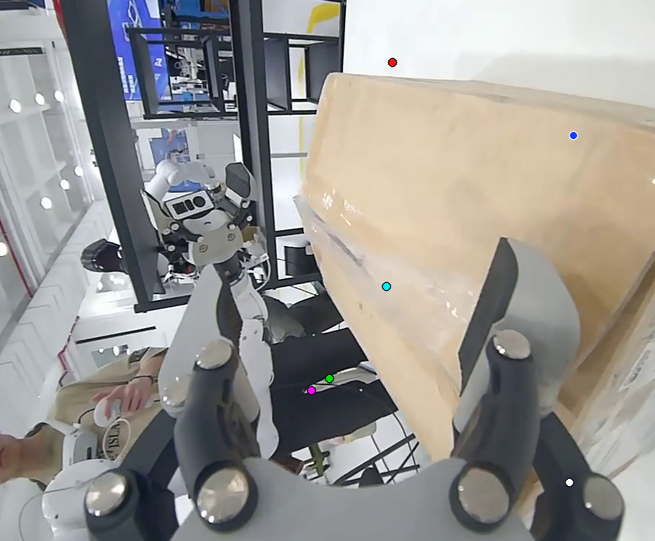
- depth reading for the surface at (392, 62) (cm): 49.5
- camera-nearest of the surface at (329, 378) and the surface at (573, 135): surface at (573, 135)
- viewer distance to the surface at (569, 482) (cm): 7.0
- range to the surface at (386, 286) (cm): 22.0
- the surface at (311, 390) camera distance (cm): 97.0
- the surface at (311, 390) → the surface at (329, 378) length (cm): 5.5
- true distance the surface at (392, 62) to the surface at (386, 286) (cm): 42.8
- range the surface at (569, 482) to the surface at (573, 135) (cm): 10.2
